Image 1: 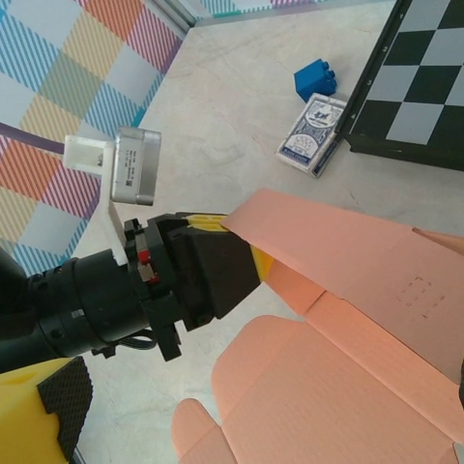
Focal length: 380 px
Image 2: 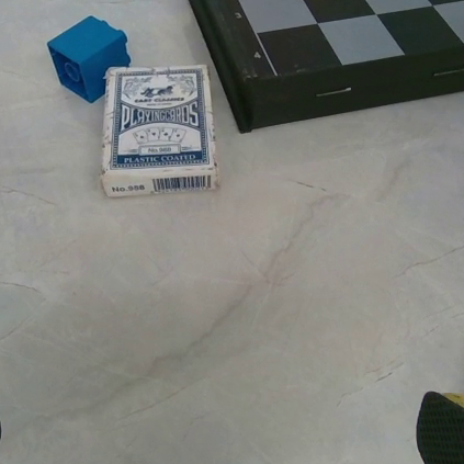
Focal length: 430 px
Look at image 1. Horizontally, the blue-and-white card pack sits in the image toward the right.
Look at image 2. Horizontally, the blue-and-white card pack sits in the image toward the left.
